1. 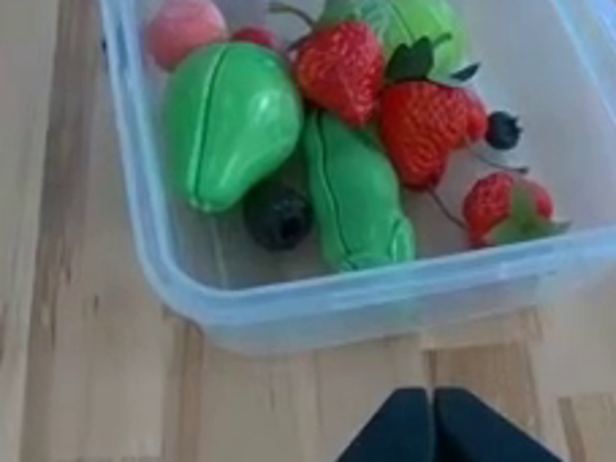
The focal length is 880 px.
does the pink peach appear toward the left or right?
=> left
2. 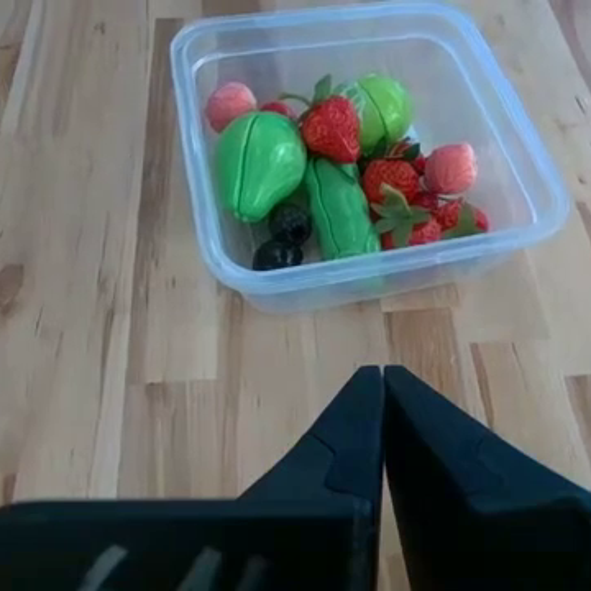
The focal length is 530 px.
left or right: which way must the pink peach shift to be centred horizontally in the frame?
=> left
